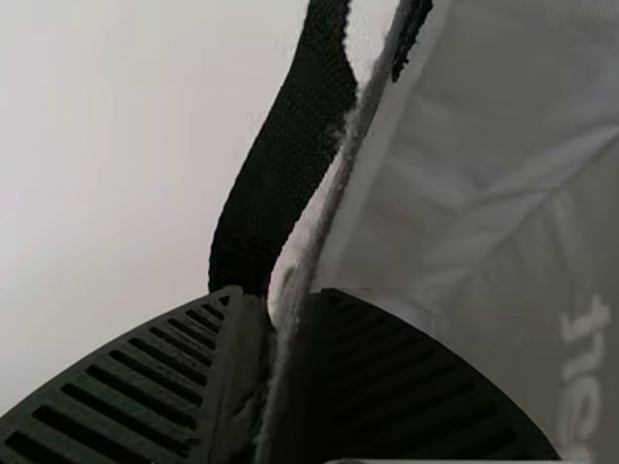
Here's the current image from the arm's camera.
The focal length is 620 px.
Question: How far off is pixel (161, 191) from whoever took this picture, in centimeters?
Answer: Estimated at 46.4 centimeters.

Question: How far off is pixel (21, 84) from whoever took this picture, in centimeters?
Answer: Estimated at 38.5 centimeters.

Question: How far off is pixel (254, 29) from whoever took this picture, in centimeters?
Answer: Estimated at 38.5 centimeters.

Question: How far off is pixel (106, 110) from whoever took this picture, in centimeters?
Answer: Estimated at 40.9 centimeters.

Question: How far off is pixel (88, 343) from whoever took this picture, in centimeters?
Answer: Estimated at 58.1 centimeters.

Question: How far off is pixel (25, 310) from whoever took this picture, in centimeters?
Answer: Estimated at 53.2 centimeters.

